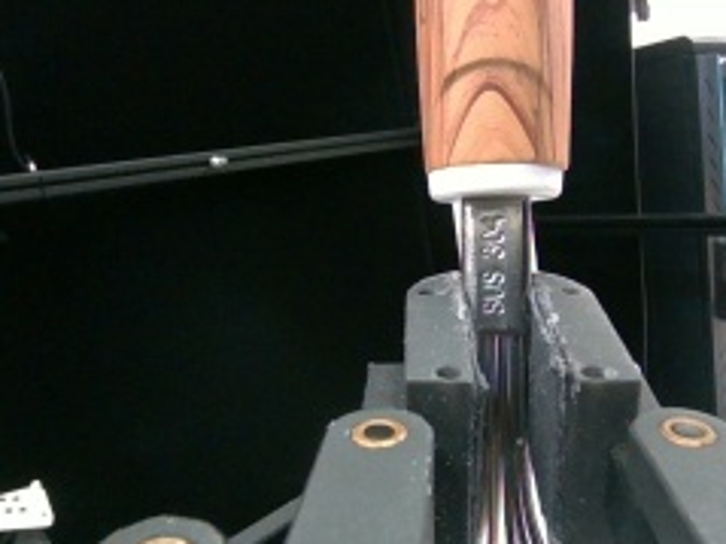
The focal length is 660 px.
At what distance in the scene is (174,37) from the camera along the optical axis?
3.920 ft

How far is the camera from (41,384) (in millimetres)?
1120

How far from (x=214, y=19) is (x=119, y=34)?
0.546 ft

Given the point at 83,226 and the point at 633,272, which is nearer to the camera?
the point at 83,226

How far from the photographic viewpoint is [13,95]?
107.6 centimetres

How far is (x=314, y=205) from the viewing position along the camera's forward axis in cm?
134.9

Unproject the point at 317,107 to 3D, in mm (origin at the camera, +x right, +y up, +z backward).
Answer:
(-84, 324, -1347)

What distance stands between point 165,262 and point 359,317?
1.374 ft

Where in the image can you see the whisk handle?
[493, 59]

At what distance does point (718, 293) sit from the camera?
143.2cm

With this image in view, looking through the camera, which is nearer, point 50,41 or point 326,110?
point 50,41

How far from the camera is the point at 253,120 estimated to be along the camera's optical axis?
4.199ft

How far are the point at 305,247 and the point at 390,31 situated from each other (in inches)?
19.89

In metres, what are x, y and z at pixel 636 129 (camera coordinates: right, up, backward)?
(0.557, 0.291, -1.296)

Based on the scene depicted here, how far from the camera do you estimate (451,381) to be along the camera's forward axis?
0.077 metres

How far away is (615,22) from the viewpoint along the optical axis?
49.66 inches

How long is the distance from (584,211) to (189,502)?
98.1 centimetres

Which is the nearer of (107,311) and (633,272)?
(107,311)
